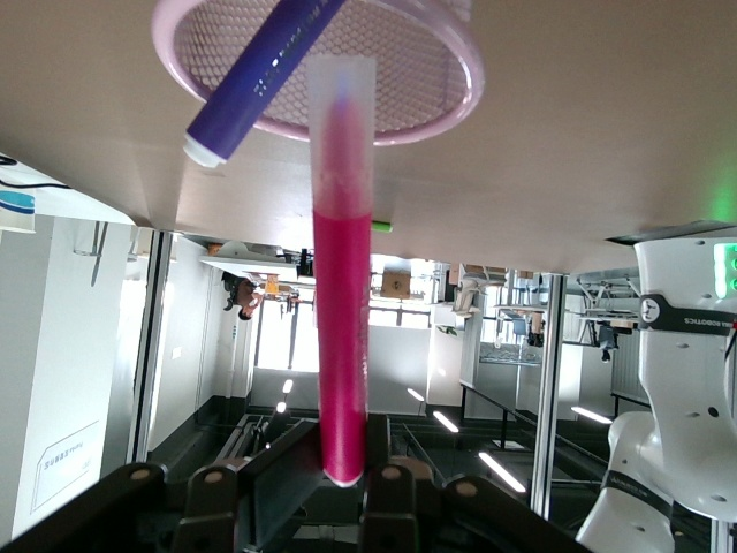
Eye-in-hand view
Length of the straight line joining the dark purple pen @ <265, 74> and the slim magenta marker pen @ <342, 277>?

around 70 mm

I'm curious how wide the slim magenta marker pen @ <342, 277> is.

around 14 mm

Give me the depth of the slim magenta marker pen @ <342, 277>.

around 108 mm

